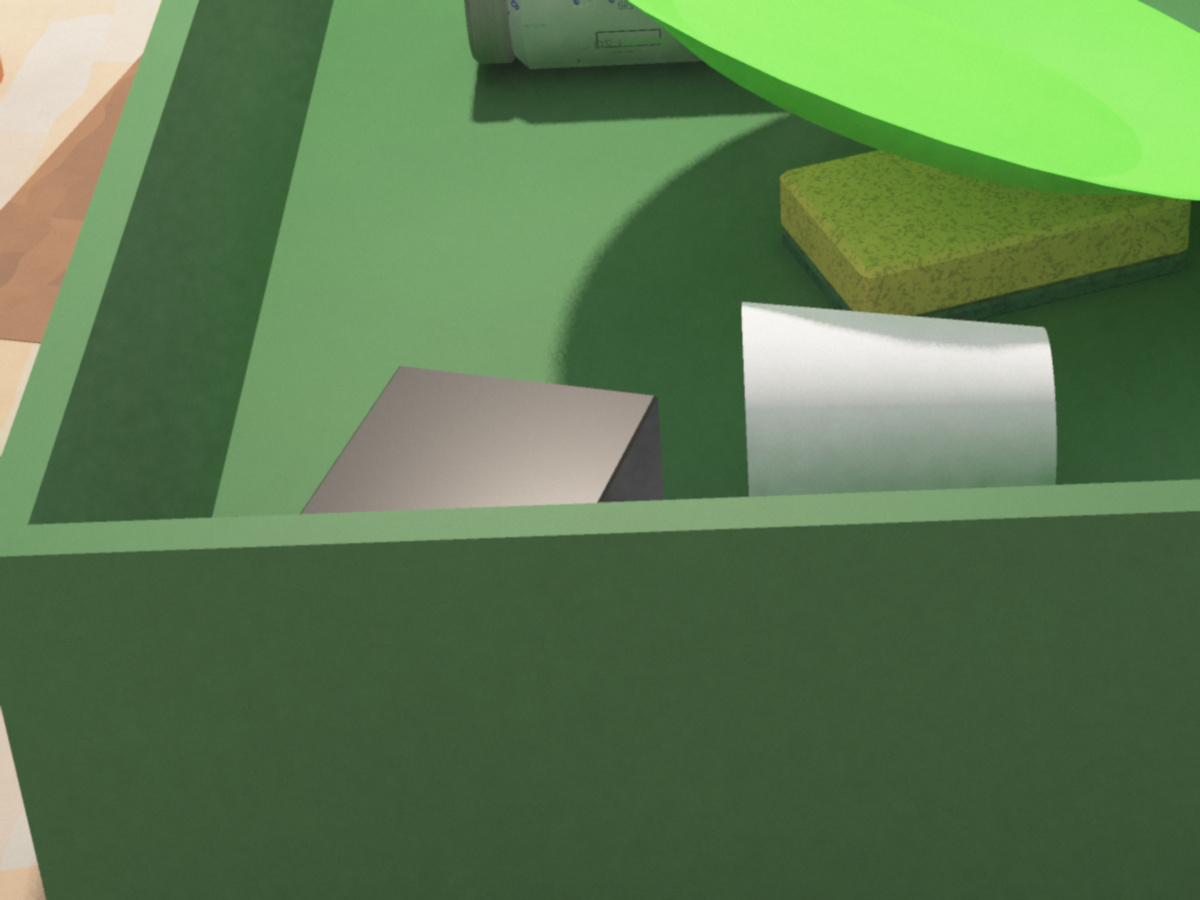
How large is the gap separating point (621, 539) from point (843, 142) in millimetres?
406

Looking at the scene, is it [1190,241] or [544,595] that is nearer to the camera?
[544,595]

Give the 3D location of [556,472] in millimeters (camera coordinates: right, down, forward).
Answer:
(-11, 5, 685)

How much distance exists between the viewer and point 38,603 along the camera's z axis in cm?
59.9

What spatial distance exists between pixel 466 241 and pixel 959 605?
366mm

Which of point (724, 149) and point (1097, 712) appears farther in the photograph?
point (724, 149)

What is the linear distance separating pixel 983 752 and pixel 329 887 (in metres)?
0.151

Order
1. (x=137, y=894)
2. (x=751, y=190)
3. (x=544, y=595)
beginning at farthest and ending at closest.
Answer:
(x=751, y=190) > (x=137, y=894) > (x=544, y=595)

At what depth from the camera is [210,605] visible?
0.598 meters

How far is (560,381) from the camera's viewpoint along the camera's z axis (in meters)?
0.851

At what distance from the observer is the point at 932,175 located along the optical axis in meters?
0.887

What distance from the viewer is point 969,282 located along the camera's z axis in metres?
0.854

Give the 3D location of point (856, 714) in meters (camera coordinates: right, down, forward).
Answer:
(0.055, 0.057, 0.610)

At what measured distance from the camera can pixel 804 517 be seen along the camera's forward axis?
58.5cm

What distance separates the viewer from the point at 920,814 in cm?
62.6

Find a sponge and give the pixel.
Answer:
[967,239]

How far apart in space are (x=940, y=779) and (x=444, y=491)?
0.466ft

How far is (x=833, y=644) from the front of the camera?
0.600m
